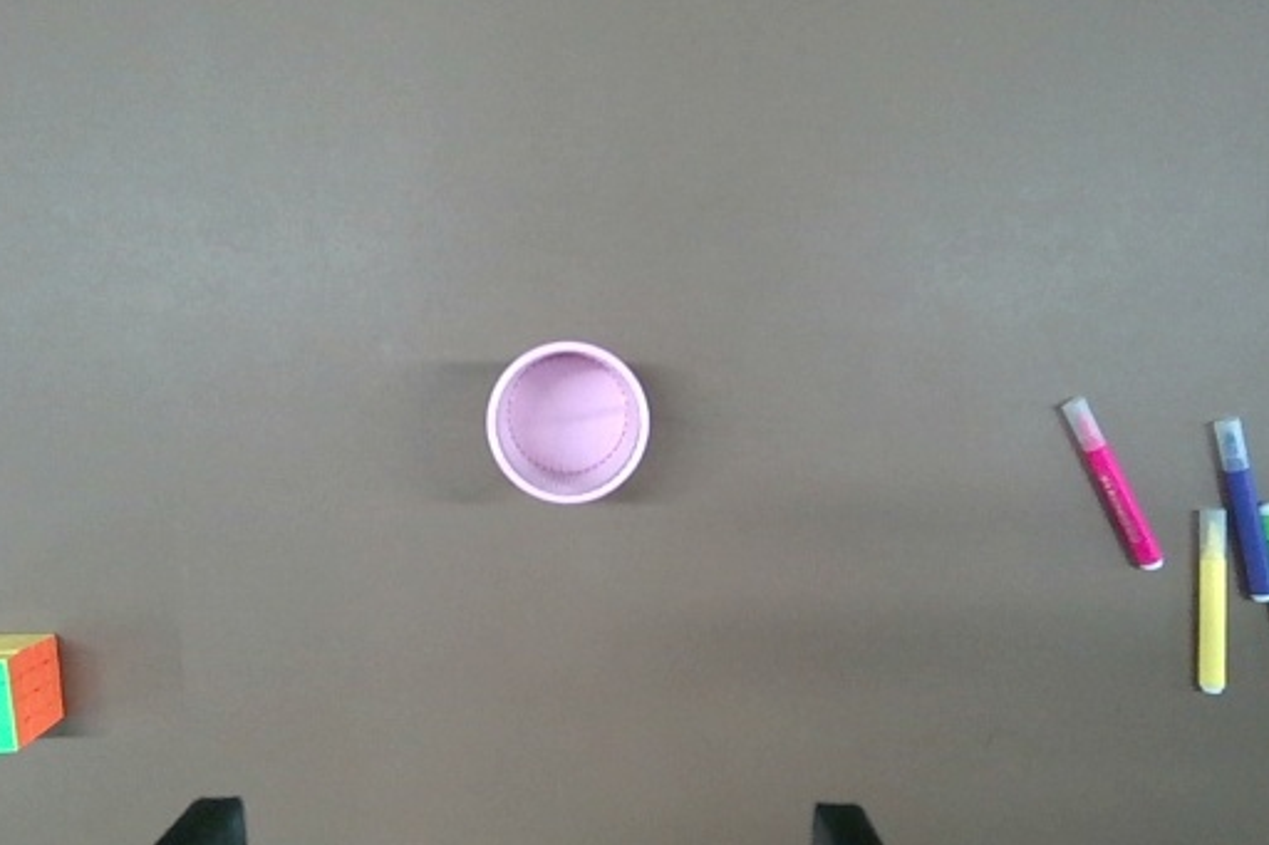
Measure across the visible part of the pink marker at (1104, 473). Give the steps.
True span: about 13.2 cm
Opposite edges: (1068, 400), (1153, 568)
Span in pixels = sqrt((1153 - 1068)^2 + (568 - 400)^2) = 188 px
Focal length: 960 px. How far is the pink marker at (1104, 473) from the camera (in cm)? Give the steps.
Depth = focal length * true span / span in pixels = 960 * 13.2 / 188 = 67.4 cm
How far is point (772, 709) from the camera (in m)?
0.664
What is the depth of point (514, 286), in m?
0.620
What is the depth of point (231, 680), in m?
0.651
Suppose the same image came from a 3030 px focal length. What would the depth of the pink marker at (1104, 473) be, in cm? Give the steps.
Depth = focal length * true span / span in pixels = 3030 * 13.2 / 188 = 212.7 cm
